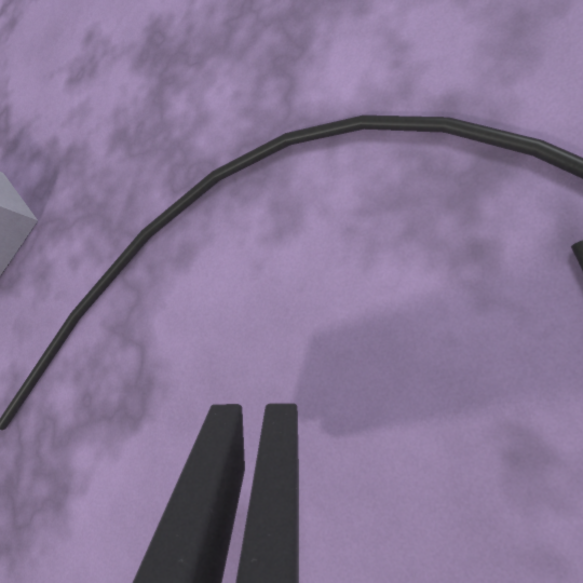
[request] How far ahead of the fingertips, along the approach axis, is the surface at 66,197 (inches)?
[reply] 4.0 in
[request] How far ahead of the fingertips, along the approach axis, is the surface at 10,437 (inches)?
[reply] 2.5 in
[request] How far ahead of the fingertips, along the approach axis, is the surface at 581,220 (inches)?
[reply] 0.2 in
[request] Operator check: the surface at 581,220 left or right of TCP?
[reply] right
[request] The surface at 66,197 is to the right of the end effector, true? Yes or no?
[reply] no
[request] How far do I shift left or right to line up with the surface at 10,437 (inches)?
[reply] left by 4.3 in
